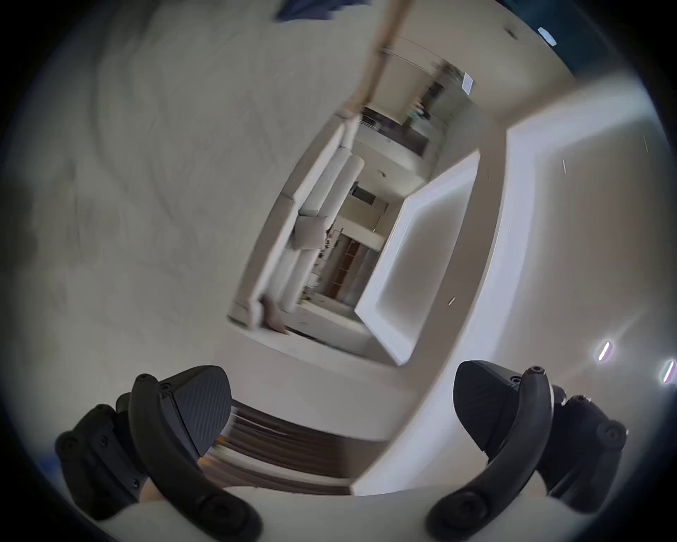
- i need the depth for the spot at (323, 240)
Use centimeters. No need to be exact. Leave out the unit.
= 244
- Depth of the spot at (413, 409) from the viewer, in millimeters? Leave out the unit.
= 1823
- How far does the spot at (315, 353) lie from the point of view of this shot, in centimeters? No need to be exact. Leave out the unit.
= 205
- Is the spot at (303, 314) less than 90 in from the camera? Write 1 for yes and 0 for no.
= 0
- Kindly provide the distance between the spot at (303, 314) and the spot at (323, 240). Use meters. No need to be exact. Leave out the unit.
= 1.85
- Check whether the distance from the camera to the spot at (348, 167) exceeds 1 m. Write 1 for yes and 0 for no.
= 1
